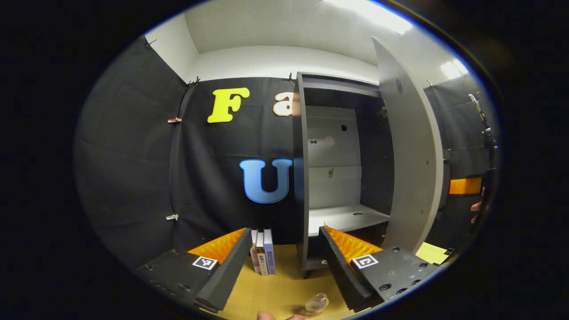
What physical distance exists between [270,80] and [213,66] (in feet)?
1.961

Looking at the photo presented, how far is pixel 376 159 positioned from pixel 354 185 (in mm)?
225

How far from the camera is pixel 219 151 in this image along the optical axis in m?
0.843

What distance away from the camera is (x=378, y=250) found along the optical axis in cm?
7.5

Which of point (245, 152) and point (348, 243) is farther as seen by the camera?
point (245, 152)

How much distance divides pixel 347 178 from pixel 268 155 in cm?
50.1

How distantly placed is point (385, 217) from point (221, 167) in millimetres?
934

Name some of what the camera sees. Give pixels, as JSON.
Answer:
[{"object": "table", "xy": [275, 289]}]

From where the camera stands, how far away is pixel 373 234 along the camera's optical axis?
44.7cm

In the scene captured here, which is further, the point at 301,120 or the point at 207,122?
the point at 207,122

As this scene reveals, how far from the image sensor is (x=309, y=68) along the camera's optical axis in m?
1.017

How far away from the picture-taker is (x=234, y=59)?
36.58 inches

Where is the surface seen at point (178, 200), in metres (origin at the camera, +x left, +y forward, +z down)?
(0.694, 0.724, 0.294)

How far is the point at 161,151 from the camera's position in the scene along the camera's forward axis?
2.068 ft

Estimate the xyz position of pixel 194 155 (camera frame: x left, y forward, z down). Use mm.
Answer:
(580, 791, -43)

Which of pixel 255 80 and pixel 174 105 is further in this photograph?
pixel 255 80

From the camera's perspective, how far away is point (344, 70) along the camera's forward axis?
1.062 meters

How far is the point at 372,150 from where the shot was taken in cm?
60.1
